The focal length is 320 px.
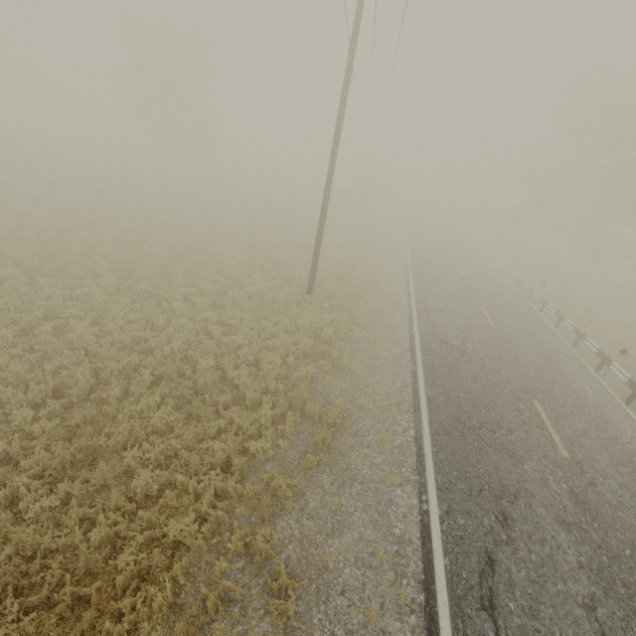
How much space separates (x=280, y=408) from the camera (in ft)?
26.4

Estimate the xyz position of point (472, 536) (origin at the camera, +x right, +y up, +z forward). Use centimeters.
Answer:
(293, -413, 602)

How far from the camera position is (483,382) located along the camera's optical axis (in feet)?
34.5

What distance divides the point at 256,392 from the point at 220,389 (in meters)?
0.99

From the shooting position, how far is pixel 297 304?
13609 mm

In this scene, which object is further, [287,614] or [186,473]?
[186,473]

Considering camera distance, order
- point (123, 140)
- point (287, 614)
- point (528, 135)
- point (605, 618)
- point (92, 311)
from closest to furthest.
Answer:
1. point (287, 614)
2. point (605, 618)
3. point (92, 311)
4. point (123, 140)
5. point (528, 135)

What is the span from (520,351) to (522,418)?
15.3 feet

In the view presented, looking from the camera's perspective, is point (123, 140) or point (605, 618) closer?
point (605, 618)

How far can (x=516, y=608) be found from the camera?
511 centimetres

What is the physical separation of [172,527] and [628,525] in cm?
917

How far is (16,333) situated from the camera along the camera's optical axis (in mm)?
8664

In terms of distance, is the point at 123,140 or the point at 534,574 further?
the point at 123,140

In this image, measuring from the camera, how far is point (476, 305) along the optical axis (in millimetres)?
16562

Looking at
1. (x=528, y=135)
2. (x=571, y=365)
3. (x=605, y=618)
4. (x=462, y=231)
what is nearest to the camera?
(x=605, y=618)

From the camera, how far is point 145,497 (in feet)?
19.3

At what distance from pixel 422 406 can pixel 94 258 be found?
46.7 ft

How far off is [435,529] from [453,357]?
22.1 feet

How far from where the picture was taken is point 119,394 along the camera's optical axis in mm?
7859

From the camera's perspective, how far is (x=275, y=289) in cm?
1397

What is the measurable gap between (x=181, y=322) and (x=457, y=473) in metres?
8.96

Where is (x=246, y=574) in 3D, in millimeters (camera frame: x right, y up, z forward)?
(-1122, -4055, 5020)
